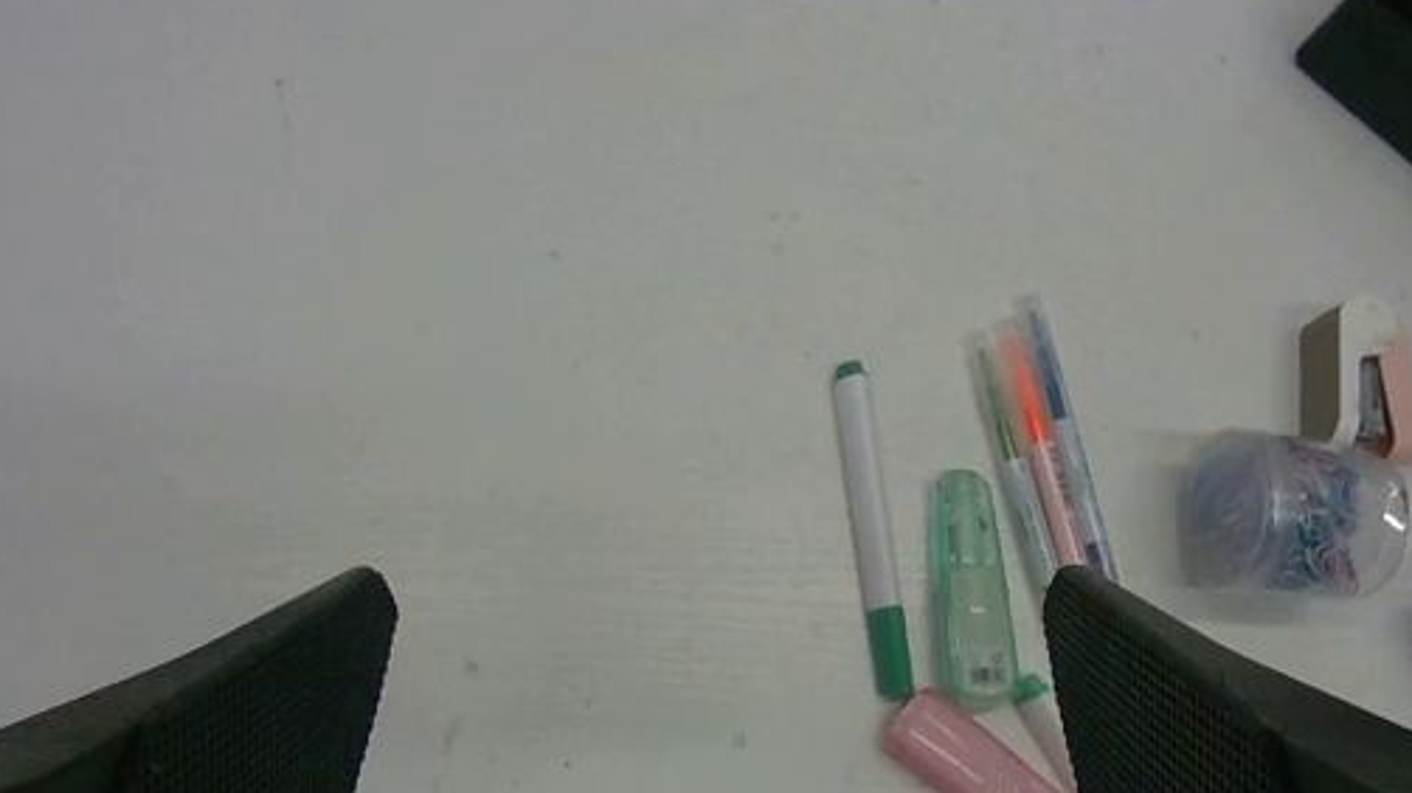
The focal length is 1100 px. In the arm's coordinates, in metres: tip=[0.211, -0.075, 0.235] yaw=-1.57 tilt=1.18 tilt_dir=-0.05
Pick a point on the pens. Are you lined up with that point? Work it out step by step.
Pens: pixel (867, 521)
Where the gripper would land if lowered straight down: (640, 768)
Error right in the picture ≈ 0.078 m
Error up in the picture ≈ 0.086 m
Picture right, in the arm's axes = (cos(yaw), sin(yaw)) = (cos(-1.57), sin(-1.57)) = (0.001, -1.000)
Picture up, in the arm's axes = (-sin(yaw), cos(yaw)) = (1.000, 0.001)
Move = error right · picture right + error up · picture up = 0.078 · (0.001, -1.000) + 0.086 · (1.000, 0.001) = (0.086, -0.078) m
New position = tip + move = (0.211, -0.075) + (0.086, -0.078) = (0.297, -0.153) m
Length of the move = √(0.086² + (-0.078)²) = 0.116 m
Lined up (within 0.02 m)? 0.116 ≥ 0.02, so no
